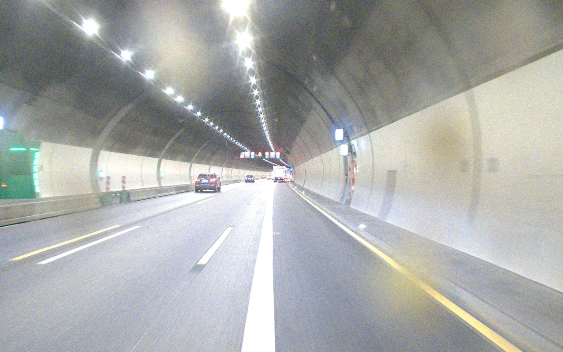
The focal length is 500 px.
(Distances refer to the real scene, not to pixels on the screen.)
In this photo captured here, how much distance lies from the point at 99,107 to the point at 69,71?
7.17 metres

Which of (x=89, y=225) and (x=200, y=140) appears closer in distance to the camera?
(x=89, y=225)

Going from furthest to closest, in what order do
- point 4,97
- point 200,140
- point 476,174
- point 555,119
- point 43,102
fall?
point 200,140, point 43,102, point 4,97, point 476,174, point 555,119

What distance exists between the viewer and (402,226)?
45.9 ft

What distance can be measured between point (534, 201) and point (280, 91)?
2700 centimetres

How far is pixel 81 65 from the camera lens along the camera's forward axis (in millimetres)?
25346

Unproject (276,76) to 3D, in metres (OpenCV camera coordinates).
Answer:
(-0.27, -5.52, 29.41)

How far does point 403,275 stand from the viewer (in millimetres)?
7960

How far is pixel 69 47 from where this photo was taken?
75.2ft

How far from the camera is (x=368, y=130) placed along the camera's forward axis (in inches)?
770

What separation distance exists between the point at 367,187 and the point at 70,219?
1151cm

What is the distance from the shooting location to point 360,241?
12286mm

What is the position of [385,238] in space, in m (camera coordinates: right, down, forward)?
(2.53, 1.44, 12.21)

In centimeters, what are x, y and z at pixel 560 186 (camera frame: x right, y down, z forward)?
(381, 14, 690)

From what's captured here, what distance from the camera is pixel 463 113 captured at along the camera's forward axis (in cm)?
1024

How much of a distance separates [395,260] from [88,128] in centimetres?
2809

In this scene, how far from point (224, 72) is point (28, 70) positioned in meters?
14.3

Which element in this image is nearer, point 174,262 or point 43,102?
point 174,262

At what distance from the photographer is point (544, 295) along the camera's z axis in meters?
6.31

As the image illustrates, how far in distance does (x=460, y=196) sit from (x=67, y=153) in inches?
1062

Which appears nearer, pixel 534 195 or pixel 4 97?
pixel 534 195

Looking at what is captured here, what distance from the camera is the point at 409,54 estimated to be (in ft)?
39.0

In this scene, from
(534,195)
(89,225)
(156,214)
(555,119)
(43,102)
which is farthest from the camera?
(43,102)
